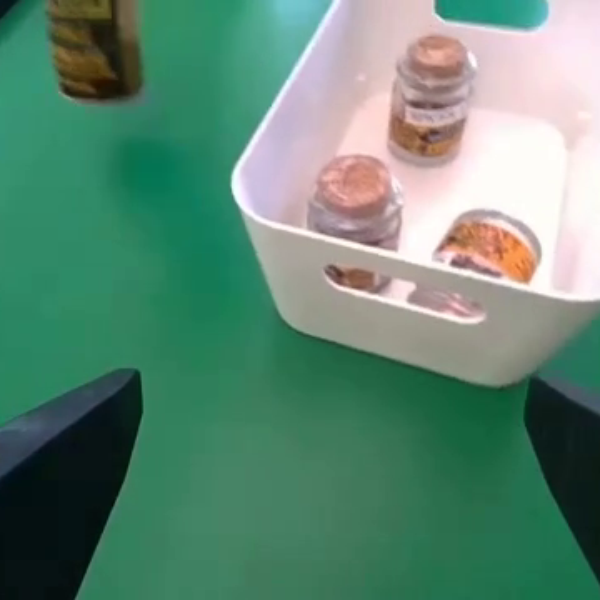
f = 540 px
Not the pixel distance, the real one: how far is the small spice jar at x=435, y=65 from the white rectangular plastic bin at x=532, y=172? Tell me briefly. -> Estimated: 8 cm.
How long is the small spice jar at x=435, y=65 physically? Tell me briefly. -> Around 6 cm, longest side.
Can I get the width of the small spice jar at x=435, y=65? Tell me briefly. -> Probably around 4 cm.
What's the distance from my viewpoint to the small spice jar at x=435, y=65? Tell me briefly. -> 26 cm from the camera.
How far does the camera sit from the white rectangular plastic bin at x=532, y=172? Tell me briefly. -> Maybe 29 cm.
